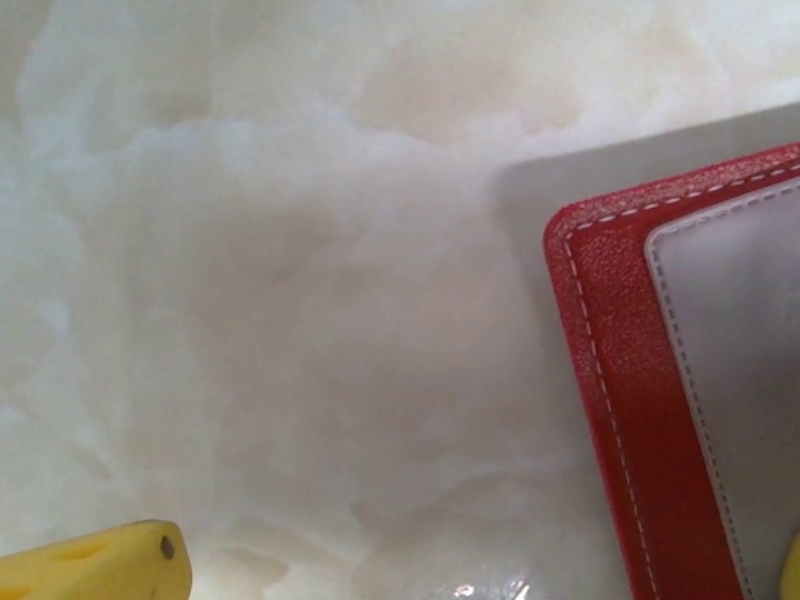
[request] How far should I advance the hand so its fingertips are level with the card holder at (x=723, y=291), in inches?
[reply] 0.5 in
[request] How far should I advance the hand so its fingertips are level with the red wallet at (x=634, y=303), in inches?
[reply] 0.5 in
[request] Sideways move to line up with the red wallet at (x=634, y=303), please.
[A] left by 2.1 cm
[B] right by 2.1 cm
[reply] B
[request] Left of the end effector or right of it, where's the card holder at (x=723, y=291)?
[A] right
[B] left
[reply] A
